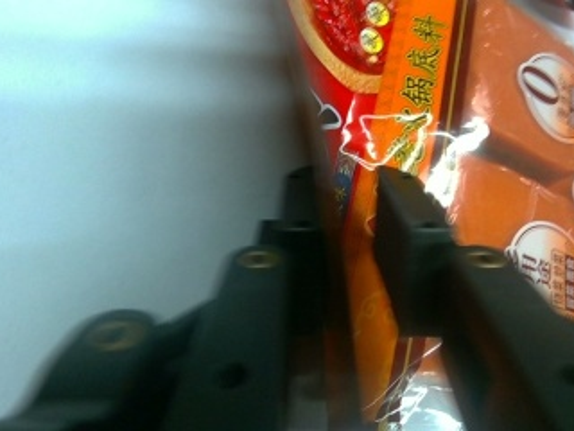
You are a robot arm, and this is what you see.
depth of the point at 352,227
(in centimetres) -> Roughly 9.3 cm.
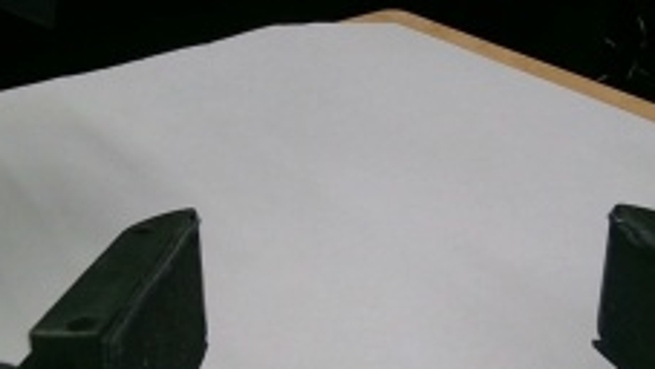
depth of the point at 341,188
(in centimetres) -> Roughly 39.8 cm.
